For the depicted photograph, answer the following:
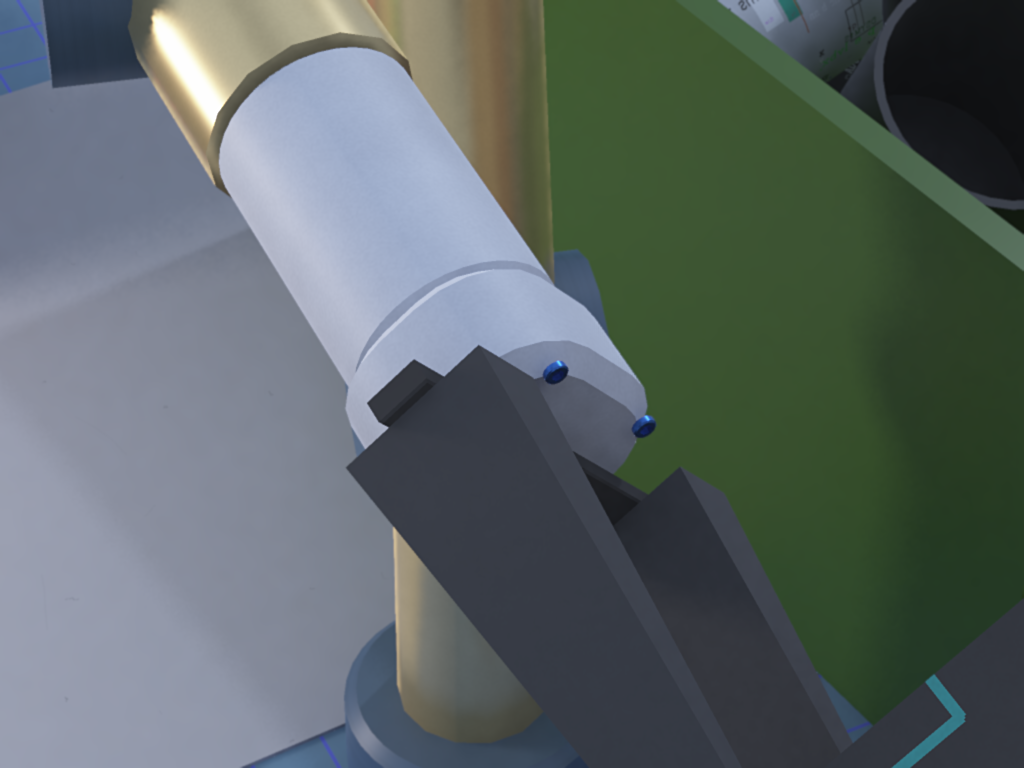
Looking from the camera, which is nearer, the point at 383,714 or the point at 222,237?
the point at 383,714

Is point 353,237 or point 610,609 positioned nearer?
point 610,609

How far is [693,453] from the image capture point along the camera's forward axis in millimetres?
993

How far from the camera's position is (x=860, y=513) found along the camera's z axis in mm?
915

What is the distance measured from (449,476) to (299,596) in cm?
49.9

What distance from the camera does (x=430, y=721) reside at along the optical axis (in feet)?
2.974

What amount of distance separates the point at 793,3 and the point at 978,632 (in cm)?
25.6

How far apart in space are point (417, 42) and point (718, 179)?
0.173 meters

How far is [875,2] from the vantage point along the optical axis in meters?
1.038

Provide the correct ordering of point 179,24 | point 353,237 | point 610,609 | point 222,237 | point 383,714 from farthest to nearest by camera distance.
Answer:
1. point 222,237
2. point 383,714
3. point 179,24
4. point 353,237
5. point 610,609

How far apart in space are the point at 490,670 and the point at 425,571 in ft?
0.144

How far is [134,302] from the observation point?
112.1 cm

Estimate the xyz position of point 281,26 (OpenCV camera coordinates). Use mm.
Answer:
(-48, -75, 602)

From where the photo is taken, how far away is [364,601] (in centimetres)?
100.1

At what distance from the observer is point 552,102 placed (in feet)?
3.219

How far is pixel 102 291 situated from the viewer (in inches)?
44.31

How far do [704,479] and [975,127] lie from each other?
0.167 metres

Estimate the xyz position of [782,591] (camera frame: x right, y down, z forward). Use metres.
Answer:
(0.092, 0.071, 0.977)

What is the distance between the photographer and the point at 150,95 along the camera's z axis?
4.010 ft

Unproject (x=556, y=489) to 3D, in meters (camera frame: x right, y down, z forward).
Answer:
(0.008, 0.018, 0.500)

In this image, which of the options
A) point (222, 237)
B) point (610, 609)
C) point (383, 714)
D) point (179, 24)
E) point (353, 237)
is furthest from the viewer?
point (222, 237)

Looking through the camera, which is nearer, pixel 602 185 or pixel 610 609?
pixel 610 609

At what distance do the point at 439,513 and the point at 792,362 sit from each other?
41.8 cm
